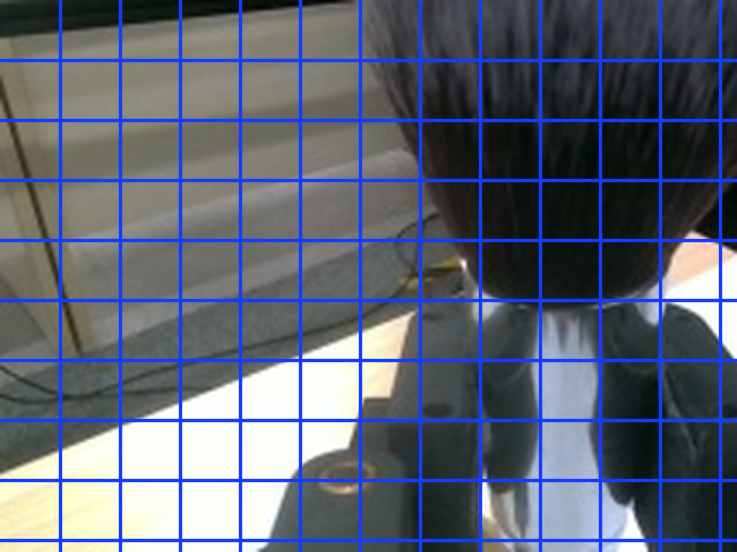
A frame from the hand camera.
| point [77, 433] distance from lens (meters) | 1.4 |
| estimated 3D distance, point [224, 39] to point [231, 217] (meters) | 0.4 |
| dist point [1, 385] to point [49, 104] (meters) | 0.5 |
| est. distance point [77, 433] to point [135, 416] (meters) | 0.1 |
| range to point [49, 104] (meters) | 1.3 |
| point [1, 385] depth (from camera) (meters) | 1.5 |
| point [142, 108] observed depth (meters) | 1.4 |
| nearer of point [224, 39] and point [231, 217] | point [224, 39] |
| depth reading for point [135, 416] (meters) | 1.4 |
